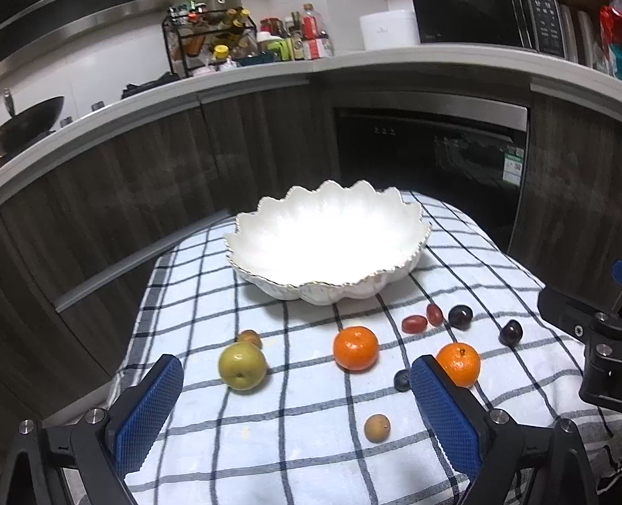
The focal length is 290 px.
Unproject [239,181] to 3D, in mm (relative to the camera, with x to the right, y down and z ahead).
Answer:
(-201, -207, 780)

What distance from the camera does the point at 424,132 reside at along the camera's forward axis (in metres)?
0.624

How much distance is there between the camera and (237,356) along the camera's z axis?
0.794ft

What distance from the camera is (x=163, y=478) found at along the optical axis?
166 mm

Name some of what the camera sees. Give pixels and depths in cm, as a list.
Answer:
- small brown fruit (376, 428): 18.9 cm

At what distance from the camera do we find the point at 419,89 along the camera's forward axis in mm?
570

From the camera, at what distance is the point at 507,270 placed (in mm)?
335

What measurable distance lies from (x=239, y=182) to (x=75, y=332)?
659 millimetres

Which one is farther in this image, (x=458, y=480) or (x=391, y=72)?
(x=391, y=72)

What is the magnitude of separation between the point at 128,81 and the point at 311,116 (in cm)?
79.9

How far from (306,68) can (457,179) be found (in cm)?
53.7

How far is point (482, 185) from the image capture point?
1.854ft

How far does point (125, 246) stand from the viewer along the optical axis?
629mm

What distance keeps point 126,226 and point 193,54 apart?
0.824 meters

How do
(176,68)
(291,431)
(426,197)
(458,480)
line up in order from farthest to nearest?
1. (176,68)
2. (426,197)
3. (291,431)
4. (458,480)

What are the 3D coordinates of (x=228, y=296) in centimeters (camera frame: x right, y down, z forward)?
(-11.5, 6.1, 38.4)

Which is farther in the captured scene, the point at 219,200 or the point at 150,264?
the point at 219,200

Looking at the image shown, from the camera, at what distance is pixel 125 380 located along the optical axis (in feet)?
0.860
